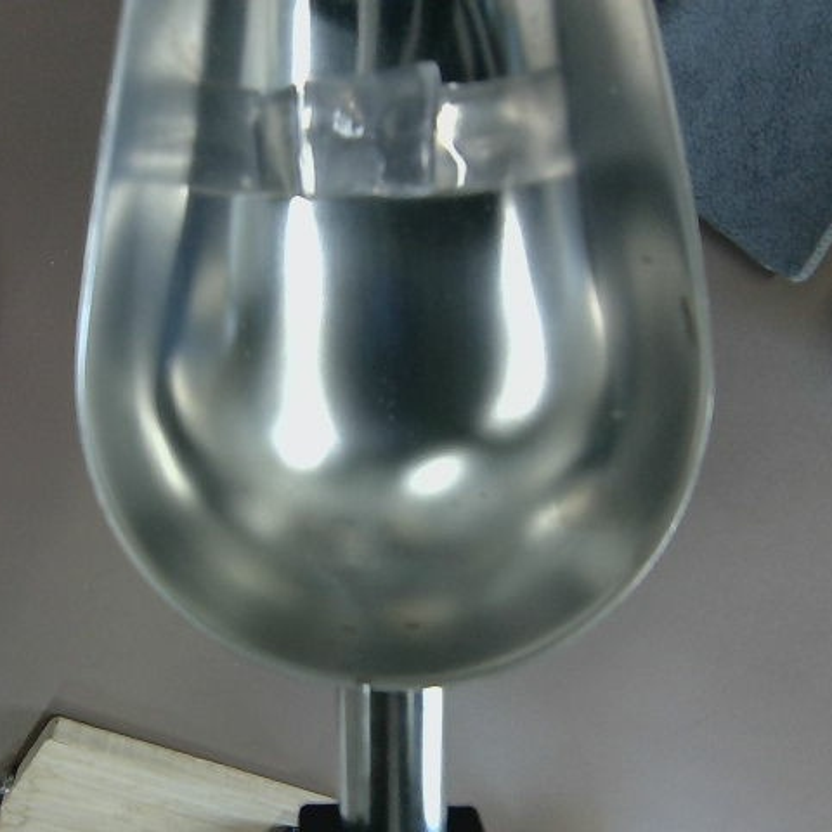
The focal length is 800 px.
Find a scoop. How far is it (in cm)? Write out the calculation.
Pixel: (396, 382)
Endpoints: (80, 415), (708, 415)
Size in the image = 708 - 80 = 628 px
True size ≈ 11.8 cm
Depth = focal length · true size / size in the image = 800 · 11.8 / 628 = 15.0 cm
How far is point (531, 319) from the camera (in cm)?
14.9
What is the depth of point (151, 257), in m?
0.150
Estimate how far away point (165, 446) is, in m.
0.142
